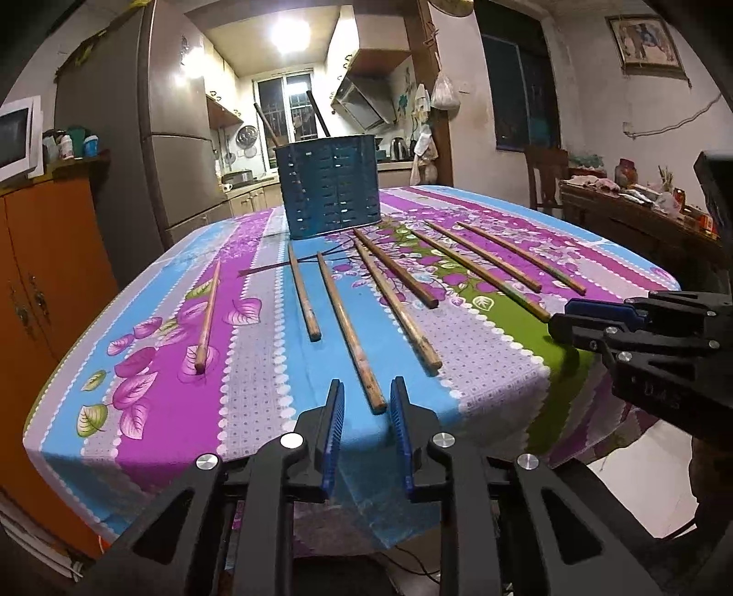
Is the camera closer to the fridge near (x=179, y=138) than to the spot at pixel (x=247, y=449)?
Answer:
No
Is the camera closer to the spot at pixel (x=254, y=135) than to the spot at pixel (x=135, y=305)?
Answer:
No
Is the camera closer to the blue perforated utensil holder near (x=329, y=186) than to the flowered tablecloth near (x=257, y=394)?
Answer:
No
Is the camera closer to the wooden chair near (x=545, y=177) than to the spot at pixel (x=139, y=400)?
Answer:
No
